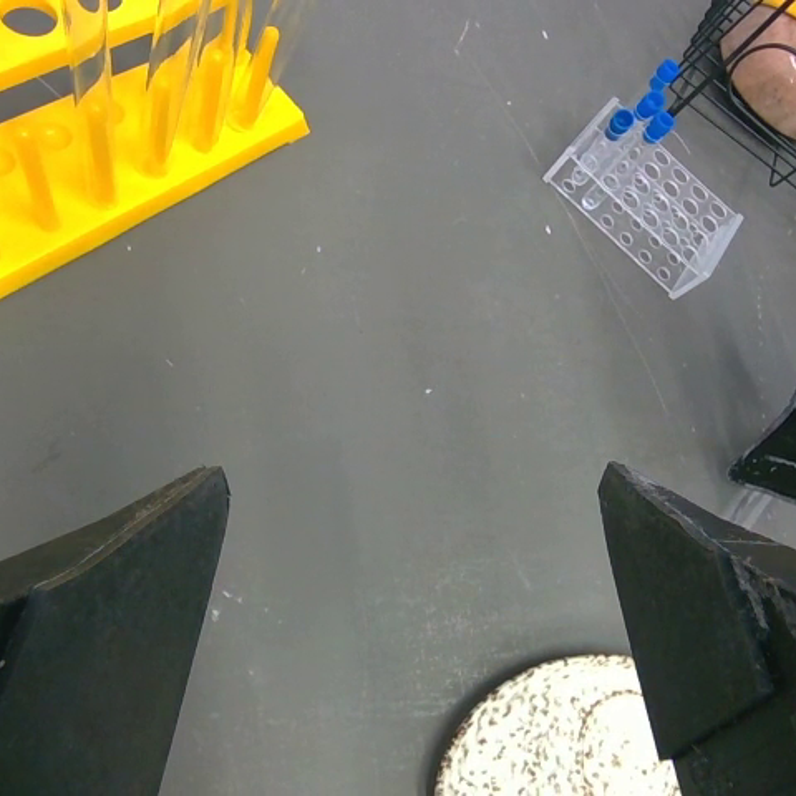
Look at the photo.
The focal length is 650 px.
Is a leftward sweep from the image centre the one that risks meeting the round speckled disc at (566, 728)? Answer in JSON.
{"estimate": "no"}

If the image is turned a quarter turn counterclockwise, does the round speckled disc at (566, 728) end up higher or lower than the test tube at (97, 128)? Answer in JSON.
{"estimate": "higher"}

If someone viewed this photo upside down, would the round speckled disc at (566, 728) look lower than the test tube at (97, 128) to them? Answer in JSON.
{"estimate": "no"}

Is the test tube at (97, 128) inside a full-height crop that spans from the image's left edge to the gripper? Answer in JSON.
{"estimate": "yes"}

